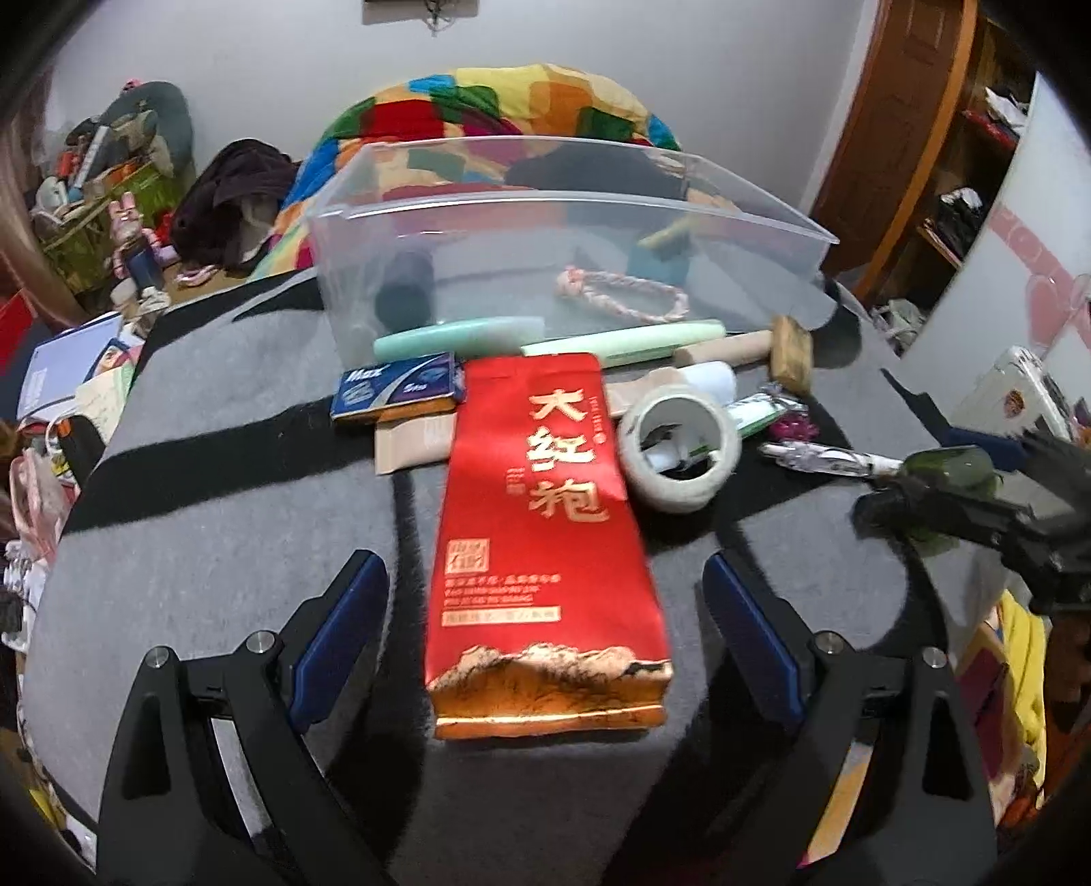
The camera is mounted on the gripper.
> Of the red tea packet and the blue box, which lies nearer to the camera?
The red tea packet is nearer the lens.
> open gripper how much for the red tea packet? Measure in mm.
roughly 54 mm
> Give the 3D distance separating the blue box @ (399, 389) and the red tea packet @ (546, 539). Measure in mm.
Best guess: 79 mm.
> Estimate the distance between the camera and the white tape roll. Measure in mm.
140 mm.
